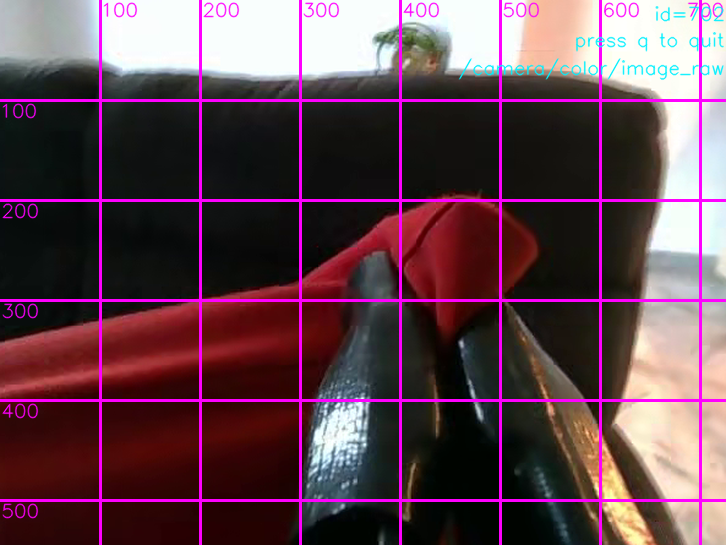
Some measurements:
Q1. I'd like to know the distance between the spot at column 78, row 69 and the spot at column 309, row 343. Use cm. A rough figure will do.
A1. I'd say 85 cm.

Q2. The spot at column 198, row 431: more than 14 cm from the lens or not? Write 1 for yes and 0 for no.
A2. 0

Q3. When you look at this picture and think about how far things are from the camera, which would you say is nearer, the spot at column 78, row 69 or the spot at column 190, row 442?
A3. Should be the spot at column 190, row 442.

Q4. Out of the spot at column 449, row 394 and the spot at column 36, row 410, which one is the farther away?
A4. It would be the spot at column 36, row 410.

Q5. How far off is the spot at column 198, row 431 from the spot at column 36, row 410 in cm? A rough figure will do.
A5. Around 4 cm.

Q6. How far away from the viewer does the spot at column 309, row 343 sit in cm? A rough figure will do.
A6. That's 9 cm.

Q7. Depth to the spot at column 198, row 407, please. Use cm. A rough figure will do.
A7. Somewhere near 9 cm.

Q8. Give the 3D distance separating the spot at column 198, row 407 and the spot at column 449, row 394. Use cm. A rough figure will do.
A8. It's about 5 cm.

